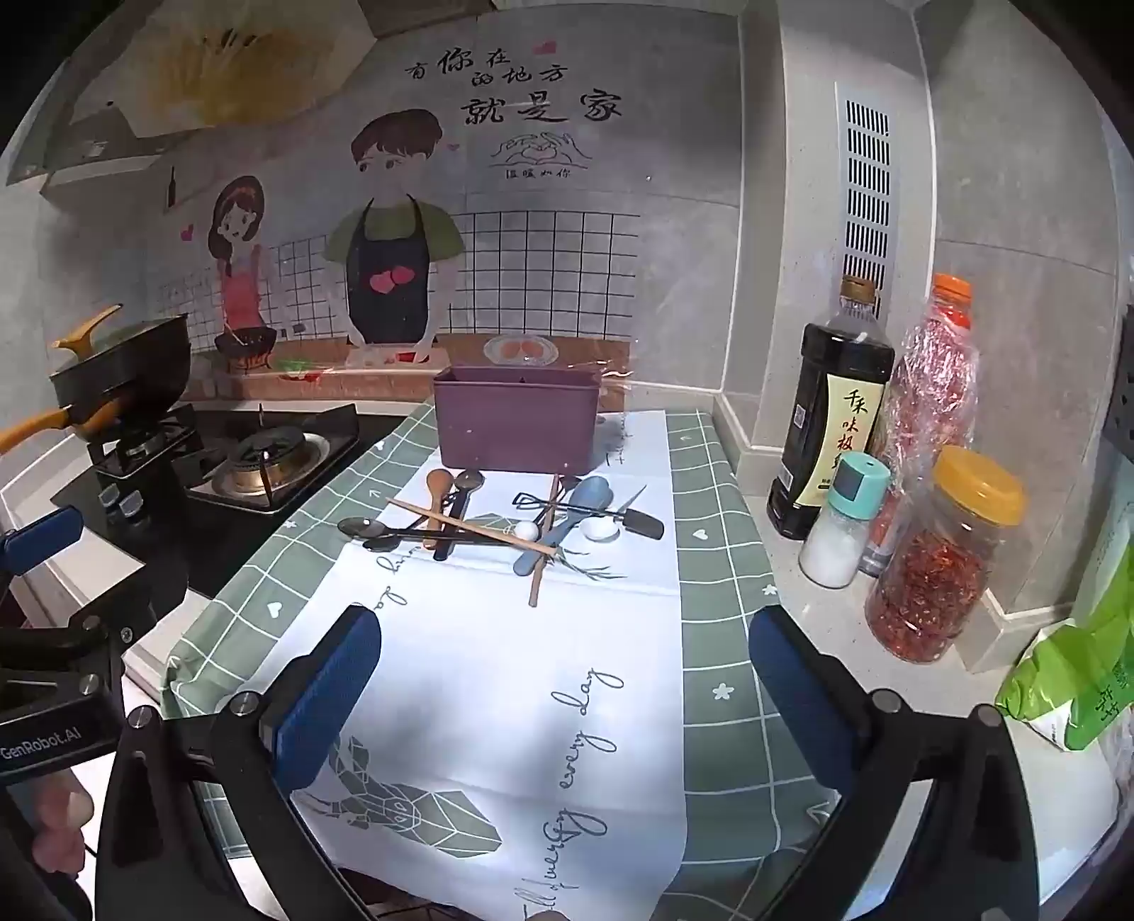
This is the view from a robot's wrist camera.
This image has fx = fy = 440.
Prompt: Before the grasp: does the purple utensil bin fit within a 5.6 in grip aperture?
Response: No.

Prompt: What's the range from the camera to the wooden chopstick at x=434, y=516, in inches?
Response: 16.2

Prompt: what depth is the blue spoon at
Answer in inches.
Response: 17.6

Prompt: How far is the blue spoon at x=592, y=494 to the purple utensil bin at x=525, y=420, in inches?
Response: 4.3

